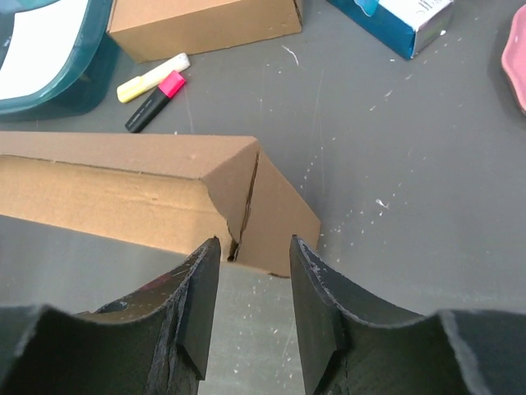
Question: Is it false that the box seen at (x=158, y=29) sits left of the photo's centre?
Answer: no

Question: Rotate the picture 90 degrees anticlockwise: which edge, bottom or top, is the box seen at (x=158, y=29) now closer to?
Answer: bottom

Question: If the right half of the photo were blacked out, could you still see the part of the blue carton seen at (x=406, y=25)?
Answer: no

